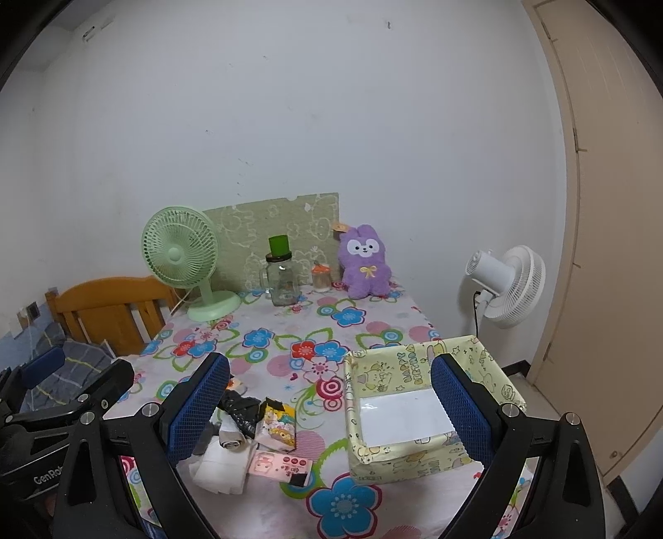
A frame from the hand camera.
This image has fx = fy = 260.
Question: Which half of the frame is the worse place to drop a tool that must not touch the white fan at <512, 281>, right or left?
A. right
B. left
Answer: A.

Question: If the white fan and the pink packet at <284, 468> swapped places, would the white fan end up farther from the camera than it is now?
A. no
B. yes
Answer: A.

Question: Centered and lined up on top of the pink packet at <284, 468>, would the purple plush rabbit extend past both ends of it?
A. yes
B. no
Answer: A.

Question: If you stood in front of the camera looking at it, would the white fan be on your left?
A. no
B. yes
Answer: B.

